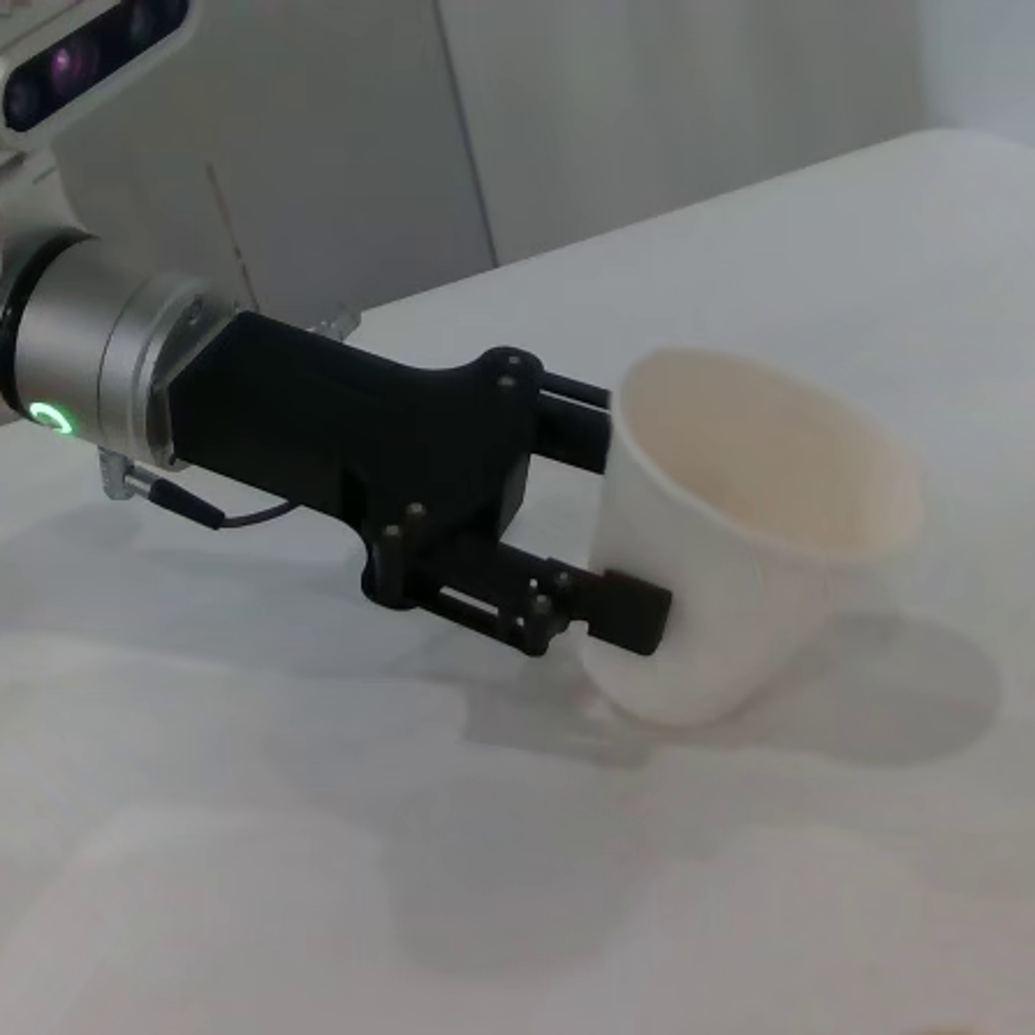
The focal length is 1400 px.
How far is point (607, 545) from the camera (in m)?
0.357
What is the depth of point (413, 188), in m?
2.058
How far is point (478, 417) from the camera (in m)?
0.351
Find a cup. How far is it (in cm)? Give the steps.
Pixel: (760, 498)
Edge pixels: (733, 708), (779, 374)
Size in the image = √((779 − 733)² + (708 − 374)²) = 337 px
Real size ≈ 9.1 cm
Depth = focal length × real size ÷ size in the image = 1400 × 9.1 ÷ 337 = 37.8 cm
